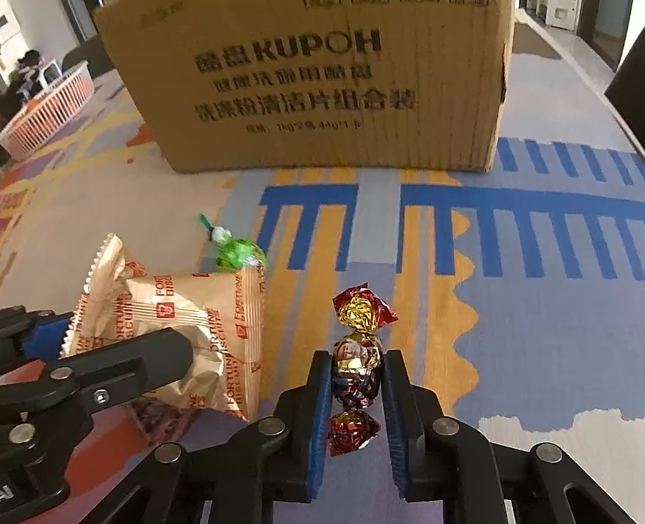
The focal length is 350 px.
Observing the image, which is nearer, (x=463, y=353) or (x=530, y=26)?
(x=463, y=353)

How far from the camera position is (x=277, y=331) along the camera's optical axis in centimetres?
16.0

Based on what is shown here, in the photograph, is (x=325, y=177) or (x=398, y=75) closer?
(x=398, y=75)

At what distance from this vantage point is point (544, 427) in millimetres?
107

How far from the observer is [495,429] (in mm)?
113

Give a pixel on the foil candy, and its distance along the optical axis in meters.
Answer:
[356,370], 0.105 meters

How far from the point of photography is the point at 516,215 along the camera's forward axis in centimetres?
16.8

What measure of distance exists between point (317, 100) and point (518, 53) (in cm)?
29.0

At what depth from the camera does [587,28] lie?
188.9 cm

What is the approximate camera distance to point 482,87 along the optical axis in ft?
0.46

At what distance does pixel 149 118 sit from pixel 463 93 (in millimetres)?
199

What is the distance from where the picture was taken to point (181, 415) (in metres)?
0.14

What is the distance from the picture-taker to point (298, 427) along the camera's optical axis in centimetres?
7.7

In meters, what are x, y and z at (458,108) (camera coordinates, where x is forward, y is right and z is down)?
(0.154, 0.068, -0.079)

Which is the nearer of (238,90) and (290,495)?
(290,495)

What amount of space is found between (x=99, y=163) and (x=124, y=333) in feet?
1.02

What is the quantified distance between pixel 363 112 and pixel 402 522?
19.4cm

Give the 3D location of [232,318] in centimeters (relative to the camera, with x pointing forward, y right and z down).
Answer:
(12.6, -3.4, 2.1)
